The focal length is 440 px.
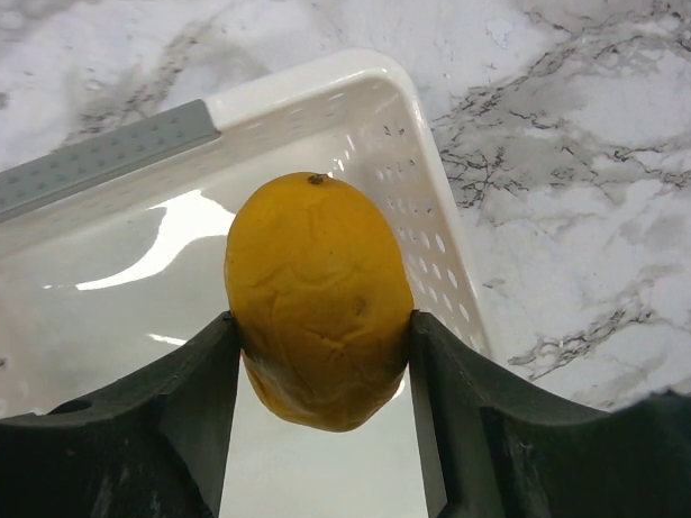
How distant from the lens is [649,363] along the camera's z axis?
0.275m

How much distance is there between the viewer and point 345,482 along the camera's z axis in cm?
25.5

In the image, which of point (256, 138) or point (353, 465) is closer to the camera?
point (256, 138)

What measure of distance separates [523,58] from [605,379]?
19.9 cm

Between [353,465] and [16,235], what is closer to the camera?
[16,235]

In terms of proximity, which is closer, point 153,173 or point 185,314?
point 153,173

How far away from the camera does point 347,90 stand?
0.144m

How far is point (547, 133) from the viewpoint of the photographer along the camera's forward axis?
241 mm

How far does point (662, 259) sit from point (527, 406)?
25.4 cm

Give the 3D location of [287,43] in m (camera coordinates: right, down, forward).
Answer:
(-0.028, -0.105, 0.215)

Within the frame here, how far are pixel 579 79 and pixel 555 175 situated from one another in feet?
0.174

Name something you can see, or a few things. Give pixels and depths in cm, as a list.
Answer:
- white basket [325,83]: 13.9 cm
- orange-yellow toy fruit [320,297]: 12.0 cm

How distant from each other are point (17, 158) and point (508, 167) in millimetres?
246

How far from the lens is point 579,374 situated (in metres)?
0.268

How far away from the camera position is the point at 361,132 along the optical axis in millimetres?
215

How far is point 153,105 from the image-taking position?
0.694 feet

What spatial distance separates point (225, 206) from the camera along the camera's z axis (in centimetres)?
22.1

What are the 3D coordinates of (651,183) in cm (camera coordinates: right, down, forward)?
(17.9, -4.4, 25.4)
